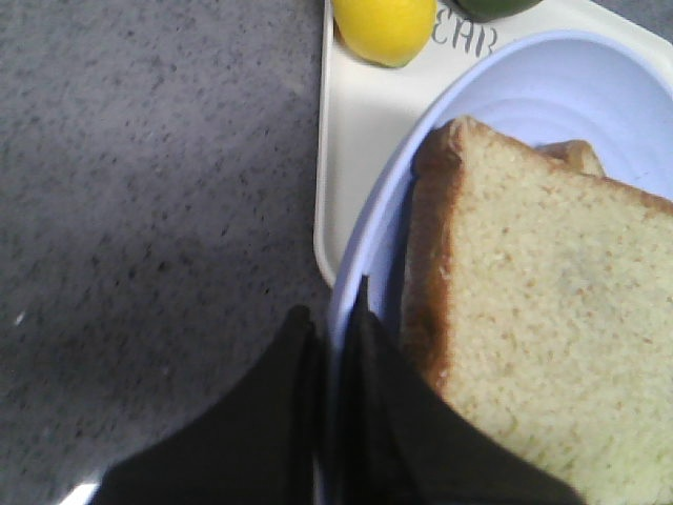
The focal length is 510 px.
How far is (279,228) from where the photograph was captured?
0.270 metres

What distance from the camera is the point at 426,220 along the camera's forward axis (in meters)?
0.140

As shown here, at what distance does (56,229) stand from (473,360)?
0.601 ft

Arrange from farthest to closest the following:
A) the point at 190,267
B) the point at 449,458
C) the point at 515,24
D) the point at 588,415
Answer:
the point at 515,24 → the point at 190,267 → the point at 588,415 → the point at 449,458

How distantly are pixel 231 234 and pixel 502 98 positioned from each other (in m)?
0.143

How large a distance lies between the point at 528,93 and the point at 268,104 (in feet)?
0.487

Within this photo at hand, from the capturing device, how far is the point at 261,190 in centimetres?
27.0

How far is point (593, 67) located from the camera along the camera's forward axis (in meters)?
0.182

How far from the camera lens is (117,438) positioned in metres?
0.214

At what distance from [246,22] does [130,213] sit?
0.129m

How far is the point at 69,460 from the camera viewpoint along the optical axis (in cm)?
20.5

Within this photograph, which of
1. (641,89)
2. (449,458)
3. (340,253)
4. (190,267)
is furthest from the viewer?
(340,253)

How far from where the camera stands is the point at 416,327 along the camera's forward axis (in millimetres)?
133

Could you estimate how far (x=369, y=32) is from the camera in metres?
0.283

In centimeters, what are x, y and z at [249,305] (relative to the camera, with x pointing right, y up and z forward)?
(-4.3, -3.7, 25.2)

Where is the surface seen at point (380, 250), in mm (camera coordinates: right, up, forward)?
(12, -6, 147)

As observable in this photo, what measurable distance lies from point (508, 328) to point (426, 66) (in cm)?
25.4

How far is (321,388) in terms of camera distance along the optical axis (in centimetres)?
10.6

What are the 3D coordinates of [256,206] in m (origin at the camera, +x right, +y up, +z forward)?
(-0.042, 0.012, 0.266)

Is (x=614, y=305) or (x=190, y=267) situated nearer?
(x=614, y=305)

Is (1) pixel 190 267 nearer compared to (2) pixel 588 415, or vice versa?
(2) pixel 588 415

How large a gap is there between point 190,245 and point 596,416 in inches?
7.11

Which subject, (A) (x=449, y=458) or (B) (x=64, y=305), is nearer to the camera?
(A) (x=449, y=458)
